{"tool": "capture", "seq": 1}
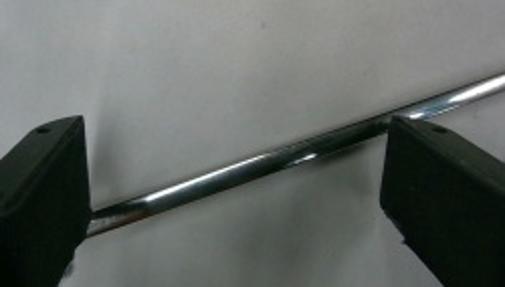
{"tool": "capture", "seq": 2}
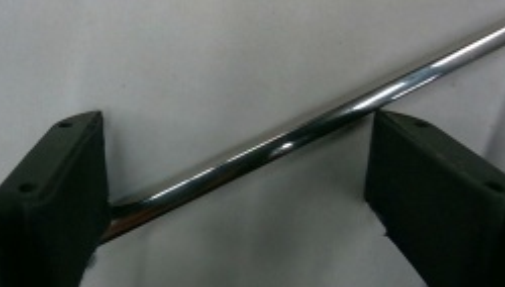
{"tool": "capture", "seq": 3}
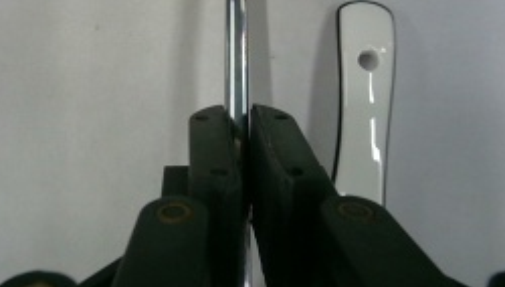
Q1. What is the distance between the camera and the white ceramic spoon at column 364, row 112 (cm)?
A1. 12.9 cm

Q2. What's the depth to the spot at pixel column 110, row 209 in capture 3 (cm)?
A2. 13.6 cm

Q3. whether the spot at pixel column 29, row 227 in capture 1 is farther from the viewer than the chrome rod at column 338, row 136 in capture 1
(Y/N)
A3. N

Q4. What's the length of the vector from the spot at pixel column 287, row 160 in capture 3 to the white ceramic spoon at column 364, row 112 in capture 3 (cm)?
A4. 5.5 cm

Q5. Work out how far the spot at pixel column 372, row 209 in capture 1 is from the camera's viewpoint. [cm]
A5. 11.4 cm

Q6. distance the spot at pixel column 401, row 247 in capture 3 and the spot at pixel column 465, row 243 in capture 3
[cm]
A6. 9.4 cm

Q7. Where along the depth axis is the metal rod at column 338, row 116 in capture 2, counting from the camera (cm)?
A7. 10.5 cm

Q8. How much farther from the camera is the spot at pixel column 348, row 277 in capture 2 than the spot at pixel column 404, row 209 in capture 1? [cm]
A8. 2.2 cm

